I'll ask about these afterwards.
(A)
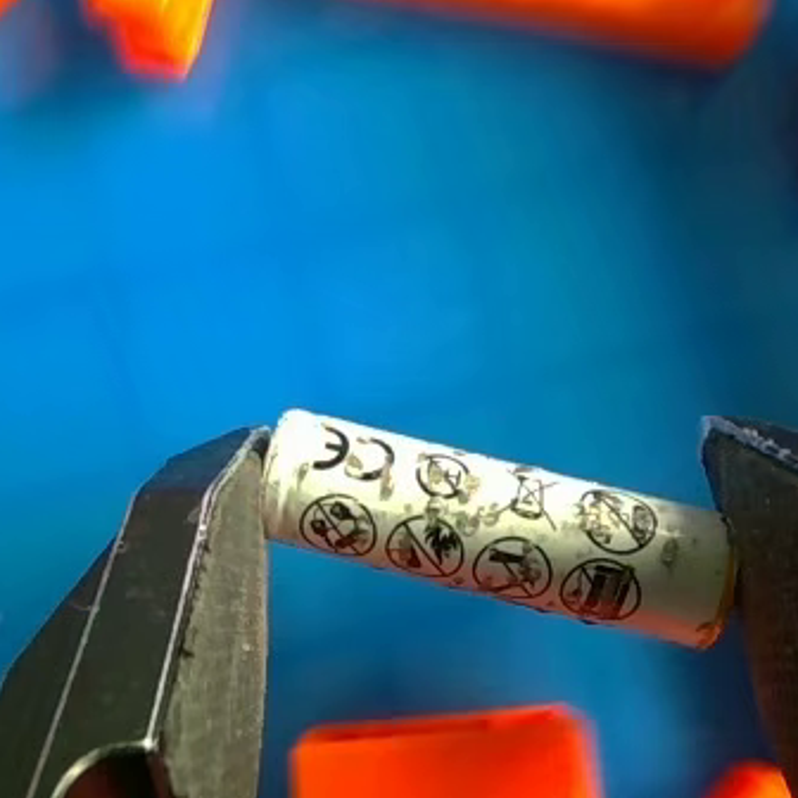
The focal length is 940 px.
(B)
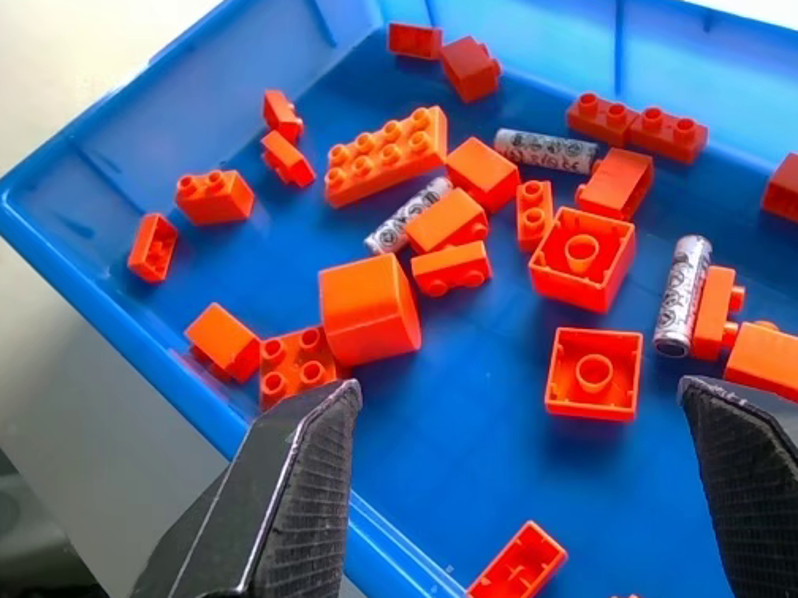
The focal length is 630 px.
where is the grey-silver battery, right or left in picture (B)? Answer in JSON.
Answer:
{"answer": "right"}
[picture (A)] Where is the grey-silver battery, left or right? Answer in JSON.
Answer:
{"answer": "right"}
